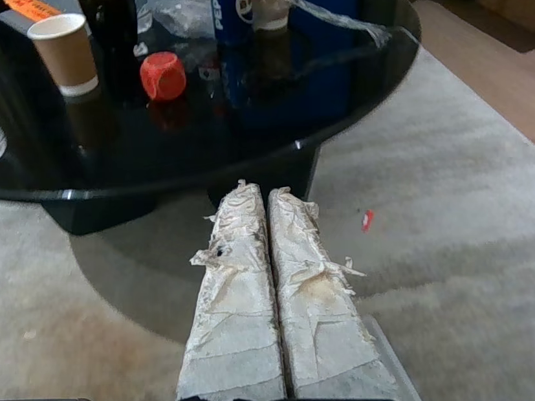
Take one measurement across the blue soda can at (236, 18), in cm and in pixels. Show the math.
True span ≈ 6.3 cm
Endpoints: (213, 18), (252, 18)
Span in pixels = 252 − 213 = 39 px
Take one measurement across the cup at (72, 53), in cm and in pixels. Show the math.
True span ≈ 6.8 cm
Endpoints: (43, 60), (90, 50)
Span in pixels = √((90 − 43)² + (60 − 50)²) = 48 px
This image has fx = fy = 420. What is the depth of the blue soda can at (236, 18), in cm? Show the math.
Depth = focal length × true span / span in pixels = 420 × 6.3 / 39 = 67.8 cm
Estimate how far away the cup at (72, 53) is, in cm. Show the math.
Depth = focal length × true span / span in pixels = 420 × 6.8 / 48 = 59.5 cm
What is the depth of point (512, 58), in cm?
140.7
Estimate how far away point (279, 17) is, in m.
0.704
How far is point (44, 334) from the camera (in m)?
0.849
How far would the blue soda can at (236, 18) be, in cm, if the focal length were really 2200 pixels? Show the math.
Depth = focal length × true span / span in pixels = 2200 × 6.3 / 39 = 355.4 cm
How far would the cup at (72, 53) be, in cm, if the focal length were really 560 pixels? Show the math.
Depth = focal length × true span / span in pixels = 560 × 6.8 / 48 = 79.3 cm
